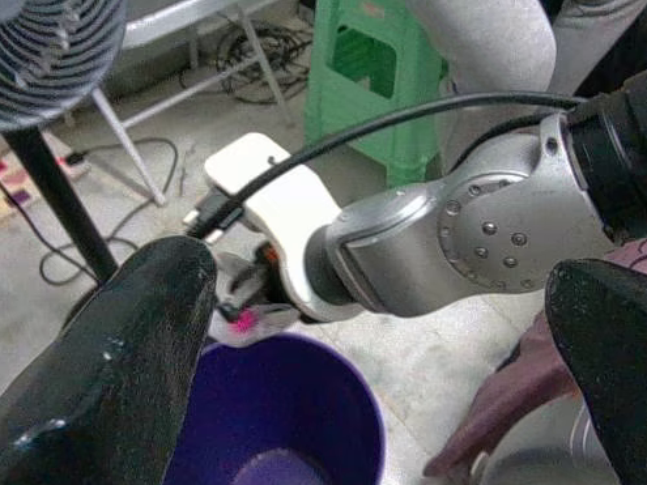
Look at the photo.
Of the spot at pixel 620,28 and the bin seen at 267,472, which lies nearer to the camera?
a. the bin seen at 267,472
b. the spot at pixel 620,28
a
Estimate how far from the lens the spot at pixel 88,243 is.
a. 1147 mm
b. 773 mm
c. 522 mm
b
Give the depth of the spot at pixel 537,182 relative to the camera.
a. 358 mm
b. 182 mm
c. 703 mm
b
How far is it from the bin seen at 267,472 over to the spot at pixel 537,182?
a. 720 mm
b. 7128 mm
c. 1546 mm
d. 3320 mm
a
Pick the farther one: the spot at pixel 305,258 or the spot at pixel 557,173.
a. the spot at pixel 305,258
b. the spot at pixel 557,173
a
Depth estimate for the spot at pixel 592,109, please.
a. 127 mm
b. 87 mm
c. 185 mm
d. 60 mm
c
